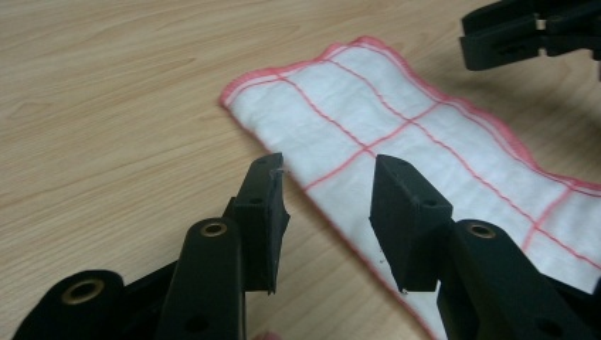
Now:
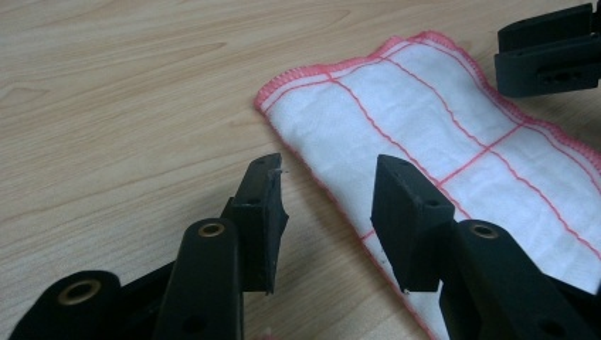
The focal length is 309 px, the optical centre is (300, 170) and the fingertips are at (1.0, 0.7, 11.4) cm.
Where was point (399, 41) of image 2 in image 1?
[339, 46]
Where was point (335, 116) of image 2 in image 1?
[282, 104]
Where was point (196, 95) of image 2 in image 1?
[172, 99]
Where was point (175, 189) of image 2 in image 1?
[157, 168]
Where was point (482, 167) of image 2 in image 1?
[405, 135]
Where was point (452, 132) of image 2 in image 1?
[380, 110]
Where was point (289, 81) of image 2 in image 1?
[245, 81]
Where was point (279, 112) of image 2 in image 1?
[239, 105]
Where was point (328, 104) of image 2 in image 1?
[277, 95]
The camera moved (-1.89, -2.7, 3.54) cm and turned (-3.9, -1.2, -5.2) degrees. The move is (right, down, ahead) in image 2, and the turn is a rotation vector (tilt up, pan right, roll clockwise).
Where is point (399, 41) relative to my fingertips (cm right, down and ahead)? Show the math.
In image 1: (339, 46)
Lens distortion: small
Corrected for the turn = (339, 46) rotated by (3.9, 1.2, 5.2) degrees = (359, 25)
Disparity in x = 359 − 399 = -40 px
Pixels from centre = 359 − 300 = 59 px
Depth = (focal length × move right − pixels from centre × move ahead) ÷ disparity = (309 × (-1.89) − 59 × 3.54) ÷ (-40) = (-584.01 − 208.86) ÷ (-40) = -792.87 ÷ (-40) = 19.8 cm
Right of the camera = (x − centre x) × depth ÷ focal length = (399 − 300) × 19.8 ÷ 309 = 6.3 cm
Down from the camera = (y − centre y) × depth ÷ focal length = (41 − 170) × 19.8 ÷ 309 = -8.3 cm
Offset = (right, down, depth) − fingertips = (6.3, -8.3, 19.8) − (1.0, 0.7, 11.4) = (5.3, -9.0, 8.4) cm
If I closed now, would that point be between the fingertips? no
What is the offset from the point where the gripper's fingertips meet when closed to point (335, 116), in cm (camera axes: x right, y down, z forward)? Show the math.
In image 1: (282, 104)
Lens distortion: small
Corrected for the turn = (282, 104) rotated by (3.9, 1.2, 5.2) degrees = (295, 81)
Disparity in x = 295 − 335 = -40 px
Pixels from centre = 295 − 300 = -5 px
Depth = (focal length × move right − pixels from centre × move ahead) ÷ disparity = (309 × (-1.89) − (-5) × 3.54) ÷ (-40) = (-584.01 − (-17.7)) ÷ (-40) = -566.31 ÷ (-40) = 14.2 cm
Right of the camera = (x − centre x) × depth ÷ focal length = (335 − 300) × 14.2 ÷ 309 = 1.6 cm
Down from the camera = (y − centre y) × depth ÷ focal length = (116 − 170) × 14.2 ÷ 309 = -2.5 cm
Offset = (right, down, depth) − fingertips = (1.6, -2.5, 14.2) − (1.0, 0.7, 11.4) = (0.6, -3.2, 2.8) cm
If I closed now, would that point be between the fingertips? no
